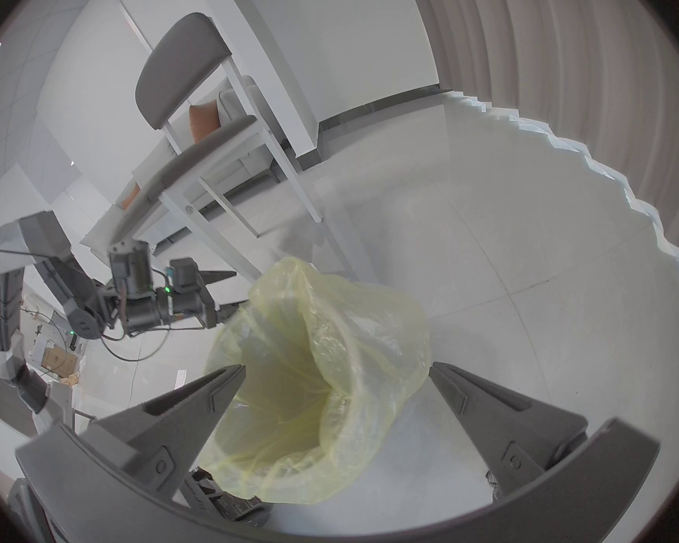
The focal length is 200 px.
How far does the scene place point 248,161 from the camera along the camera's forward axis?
101.1cm

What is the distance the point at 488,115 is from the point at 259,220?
1.459 metres

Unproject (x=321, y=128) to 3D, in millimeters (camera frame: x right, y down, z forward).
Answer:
(-158, -1273, 1551)

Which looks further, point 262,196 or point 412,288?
point 262,196

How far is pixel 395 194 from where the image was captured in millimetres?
675

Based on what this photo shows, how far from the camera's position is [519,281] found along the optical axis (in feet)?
1.147

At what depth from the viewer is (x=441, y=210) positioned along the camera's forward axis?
1.805ft

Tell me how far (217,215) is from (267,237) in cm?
84.4

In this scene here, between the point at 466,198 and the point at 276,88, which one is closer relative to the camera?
the point at 466,198

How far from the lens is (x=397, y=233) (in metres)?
0.568

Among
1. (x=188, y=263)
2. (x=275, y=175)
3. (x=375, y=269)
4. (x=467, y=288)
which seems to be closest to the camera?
(x=188, y=263)

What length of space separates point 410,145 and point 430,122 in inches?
13.01

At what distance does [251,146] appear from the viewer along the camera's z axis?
49.9 centimetres

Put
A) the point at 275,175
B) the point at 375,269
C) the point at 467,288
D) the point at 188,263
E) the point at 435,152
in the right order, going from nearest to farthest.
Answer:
the point at 188,263 → the point at 467,288 → the point at 375,269 → the point at 435,152 → the point at 275,175

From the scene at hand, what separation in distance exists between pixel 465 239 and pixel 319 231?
479 mm

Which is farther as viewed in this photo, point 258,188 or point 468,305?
point 258,188

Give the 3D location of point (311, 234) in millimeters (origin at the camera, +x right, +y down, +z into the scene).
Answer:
(-101, -136, 726)

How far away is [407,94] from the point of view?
132.1 centimetres

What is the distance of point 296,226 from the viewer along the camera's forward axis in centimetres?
80.0

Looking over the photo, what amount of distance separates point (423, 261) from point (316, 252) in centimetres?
33.6

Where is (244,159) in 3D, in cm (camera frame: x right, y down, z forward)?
(-54.7, -65.0, 100.0)

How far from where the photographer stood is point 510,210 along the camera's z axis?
449 millimetres

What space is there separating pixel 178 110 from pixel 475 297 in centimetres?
217.9
